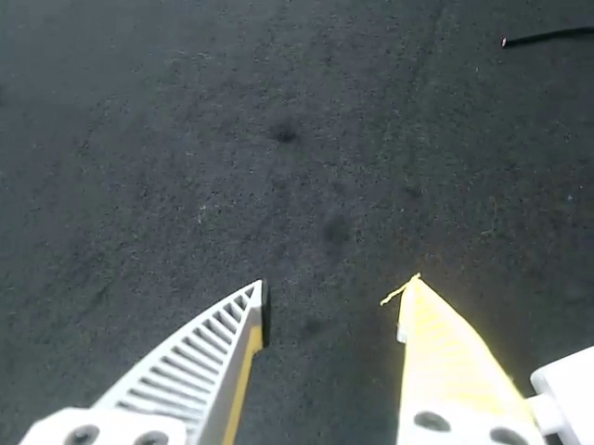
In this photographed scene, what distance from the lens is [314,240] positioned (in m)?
0.198

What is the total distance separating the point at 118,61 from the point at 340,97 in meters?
0.151

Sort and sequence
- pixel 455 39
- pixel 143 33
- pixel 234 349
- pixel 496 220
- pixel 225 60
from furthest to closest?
pixel 143 33 > pixel 225 60 > pixel 455 39 > pixel 496 220 > pixel 234 349

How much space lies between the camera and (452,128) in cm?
21.3

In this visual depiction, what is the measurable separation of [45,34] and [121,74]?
0.277 ft

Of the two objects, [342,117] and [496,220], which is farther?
[342,117]

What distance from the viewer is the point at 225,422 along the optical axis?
0.087 metres

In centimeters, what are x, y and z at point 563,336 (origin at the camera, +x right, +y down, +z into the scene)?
(10.7, 4.6, 16.3)

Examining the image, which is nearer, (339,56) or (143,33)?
(339,56)

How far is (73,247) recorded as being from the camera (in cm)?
21.8

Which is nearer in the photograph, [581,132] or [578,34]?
[581,132]

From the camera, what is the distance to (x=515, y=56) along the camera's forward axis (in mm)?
227

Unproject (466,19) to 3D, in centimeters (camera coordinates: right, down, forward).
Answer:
(10.4, -11.4, 24.4)

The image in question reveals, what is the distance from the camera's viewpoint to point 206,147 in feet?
0.768

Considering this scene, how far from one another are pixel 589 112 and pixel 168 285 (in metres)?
0.219

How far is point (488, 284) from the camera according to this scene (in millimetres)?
176

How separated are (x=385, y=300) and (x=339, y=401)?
45 mm

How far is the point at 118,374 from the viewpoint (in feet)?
0.605

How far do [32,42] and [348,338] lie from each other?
0.986 feet

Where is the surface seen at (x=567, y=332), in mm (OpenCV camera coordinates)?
(109, 45, 164)

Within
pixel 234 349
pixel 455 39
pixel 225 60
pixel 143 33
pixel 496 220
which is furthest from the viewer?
pixel 143 33

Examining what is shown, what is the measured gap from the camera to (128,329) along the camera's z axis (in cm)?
19.3

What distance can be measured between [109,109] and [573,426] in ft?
0.891
